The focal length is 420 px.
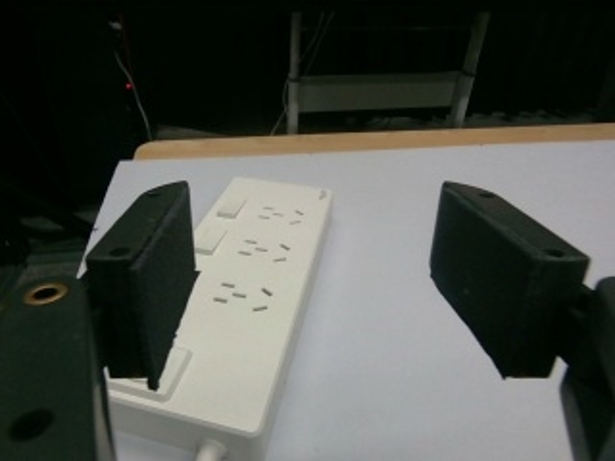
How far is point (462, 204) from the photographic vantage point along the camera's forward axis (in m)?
0.100

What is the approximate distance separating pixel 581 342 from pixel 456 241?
0.034 metres

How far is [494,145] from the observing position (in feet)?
1.700

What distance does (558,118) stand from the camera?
2.291 meters

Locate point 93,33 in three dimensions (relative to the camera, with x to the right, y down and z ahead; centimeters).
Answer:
(-63.7, -58.6, 119.9)

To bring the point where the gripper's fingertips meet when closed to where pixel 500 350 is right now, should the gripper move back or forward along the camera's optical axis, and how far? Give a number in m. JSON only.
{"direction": "back", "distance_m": 0.025}

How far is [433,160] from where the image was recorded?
1.551 ft

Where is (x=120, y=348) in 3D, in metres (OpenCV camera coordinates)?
(-0.036, 0.023, 0.078)

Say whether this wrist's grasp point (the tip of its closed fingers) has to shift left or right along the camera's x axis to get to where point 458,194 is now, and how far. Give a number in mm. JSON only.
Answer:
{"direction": "right", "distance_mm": 33}

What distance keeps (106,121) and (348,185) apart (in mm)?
1218

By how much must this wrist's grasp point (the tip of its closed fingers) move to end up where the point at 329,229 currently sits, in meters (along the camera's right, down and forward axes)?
(0.014, -0.003, 0.239)

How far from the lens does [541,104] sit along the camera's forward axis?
7.528 ft

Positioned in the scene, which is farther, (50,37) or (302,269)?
(50,37)

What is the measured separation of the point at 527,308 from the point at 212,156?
0.447 m

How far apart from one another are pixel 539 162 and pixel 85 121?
4.342 feet

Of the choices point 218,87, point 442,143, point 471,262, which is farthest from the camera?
point 218,87

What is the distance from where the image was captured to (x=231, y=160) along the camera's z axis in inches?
17.49

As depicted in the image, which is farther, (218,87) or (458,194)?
(218,87)

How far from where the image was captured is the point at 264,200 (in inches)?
13.03

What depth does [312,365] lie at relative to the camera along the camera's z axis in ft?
0.775

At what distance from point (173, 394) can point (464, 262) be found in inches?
5.86

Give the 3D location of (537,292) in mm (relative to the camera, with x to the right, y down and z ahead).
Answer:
(42, 11, 78)

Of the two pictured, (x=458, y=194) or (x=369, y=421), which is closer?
(x=458, y=194)

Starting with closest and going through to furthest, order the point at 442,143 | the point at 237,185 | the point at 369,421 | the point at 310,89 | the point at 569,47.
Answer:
1. the point at 369,421
2. the point at 237,185
3. the point at 442,143
4. the point at 310,89
5. the point at 569,47

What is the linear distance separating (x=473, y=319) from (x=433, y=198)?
1.051 ft

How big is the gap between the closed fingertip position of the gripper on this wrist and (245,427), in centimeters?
11.2

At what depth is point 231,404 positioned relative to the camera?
187 millimetres
